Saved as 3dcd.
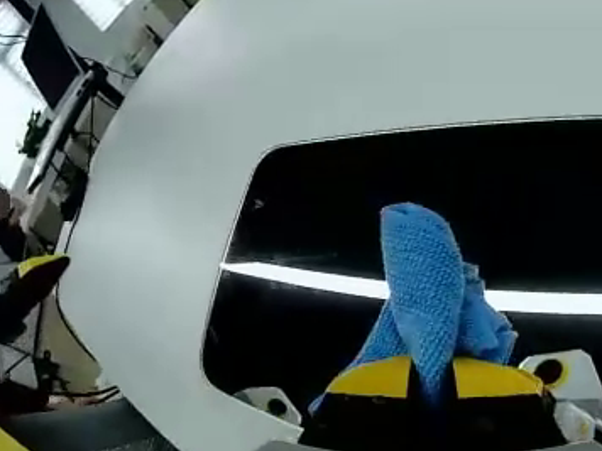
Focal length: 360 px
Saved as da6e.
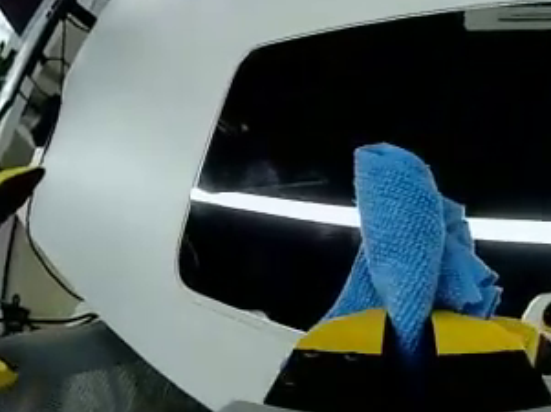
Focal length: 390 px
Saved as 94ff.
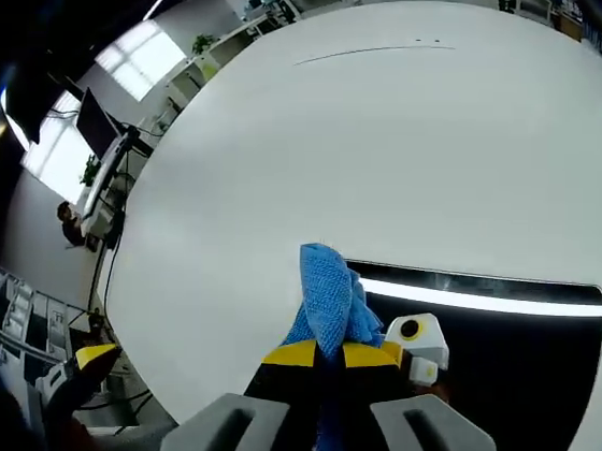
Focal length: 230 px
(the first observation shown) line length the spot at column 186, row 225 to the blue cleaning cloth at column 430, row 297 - 23.2 cm.
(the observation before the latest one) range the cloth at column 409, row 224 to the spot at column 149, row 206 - 22.1 cm.
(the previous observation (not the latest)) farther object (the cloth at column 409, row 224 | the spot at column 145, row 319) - The spot at column 145, row 319.
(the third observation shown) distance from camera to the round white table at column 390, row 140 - 18.3 cm.
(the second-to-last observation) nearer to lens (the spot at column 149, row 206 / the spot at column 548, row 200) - The spot at column 548, row 200.
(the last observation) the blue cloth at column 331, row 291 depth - 10.9 cm.
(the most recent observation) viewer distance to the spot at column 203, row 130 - 39.8 cm.
